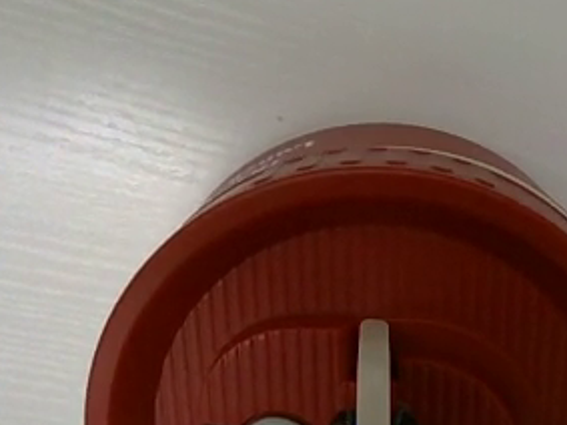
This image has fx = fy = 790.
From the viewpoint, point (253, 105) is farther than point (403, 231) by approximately 52 millimeters.
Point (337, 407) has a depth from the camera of 152 millimeters.
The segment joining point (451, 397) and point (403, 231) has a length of 34 millimeters.
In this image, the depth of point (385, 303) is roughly 150 millimeters.
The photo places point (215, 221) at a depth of 150 millimeters.
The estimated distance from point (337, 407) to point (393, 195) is 43 millimeters.
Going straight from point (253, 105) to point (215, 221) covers 58 millimeters.
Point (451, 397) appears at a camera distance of 149 millimeters.
